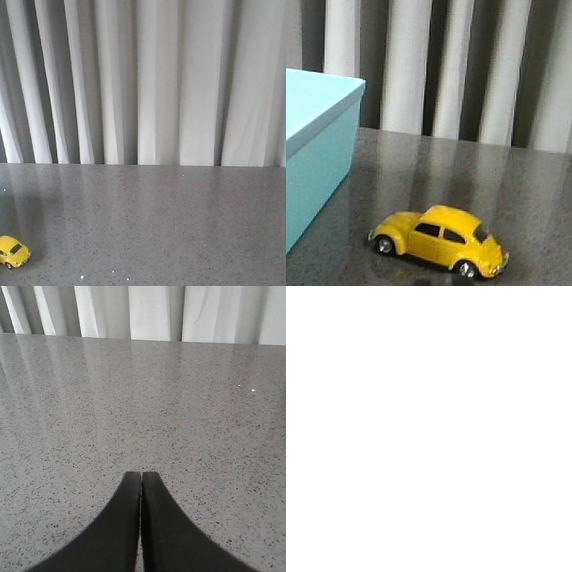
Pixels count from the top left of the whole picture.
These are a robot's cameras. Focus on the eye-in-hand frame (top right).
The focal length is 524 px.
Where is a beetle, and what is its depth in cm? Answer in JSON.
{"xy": [440, 241], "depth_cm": 40.5}
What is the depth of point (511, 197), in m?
0.585
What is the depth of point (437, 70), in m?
0.777
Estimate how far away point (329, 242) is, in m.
0.436
